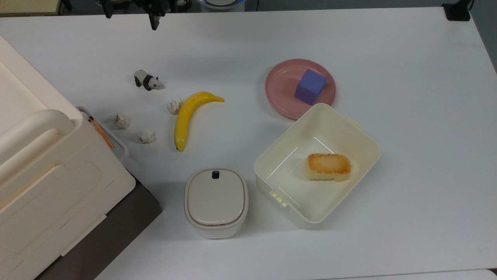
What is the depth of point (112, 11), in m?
0.665
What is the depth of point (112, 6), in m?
0.659
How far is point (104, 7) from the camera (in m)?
0.640
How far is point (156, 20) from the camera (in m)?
0.639
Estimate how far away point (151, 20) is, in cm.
63.6
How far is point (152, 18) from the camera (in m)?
0.632
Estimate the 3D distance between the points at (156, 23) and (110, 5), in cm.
9.5
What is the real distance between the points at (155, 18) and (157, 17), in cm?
0.5
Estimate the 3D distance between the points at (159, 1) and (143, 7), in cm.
3.8
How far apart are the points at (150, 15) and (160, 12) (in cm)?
2.6
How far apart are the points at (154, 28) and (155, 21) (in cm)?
1.8
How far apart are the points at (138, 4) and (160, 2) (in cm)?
4.2
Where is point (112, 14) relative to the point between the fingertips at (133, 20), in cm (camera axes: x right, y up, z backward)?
-4.1, 1.1, -0.1
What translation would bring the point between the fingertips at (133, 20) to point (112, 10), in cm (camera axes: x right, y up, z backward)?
-3.9, 1.7, 0.3
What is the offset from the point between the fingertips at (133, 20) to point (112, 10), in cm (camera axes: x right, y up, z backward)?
-3.9, 1.8, 0.1
